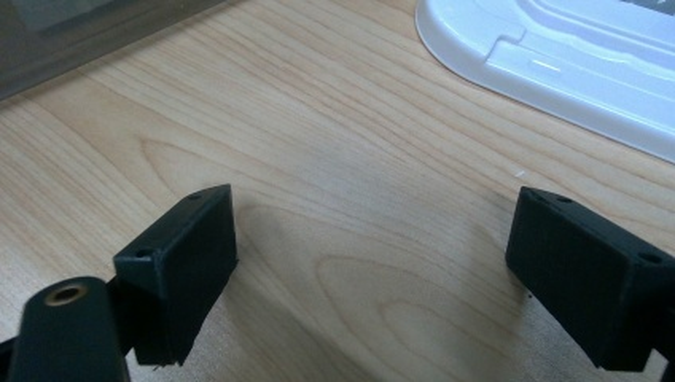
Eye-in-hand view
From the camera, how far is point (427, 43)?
141 millimetres

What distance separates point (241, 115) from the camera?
126 millimetres

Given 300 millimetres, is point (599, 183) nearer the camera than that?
yes

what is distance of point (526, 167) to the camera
115 millimetres

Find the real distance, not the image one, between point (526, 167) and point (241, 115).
101 millimetres

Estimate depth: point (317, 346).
90 millimetres

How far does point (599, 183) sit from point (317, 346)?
102 millimetres

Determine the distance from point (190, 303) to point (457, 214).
79 millimetres

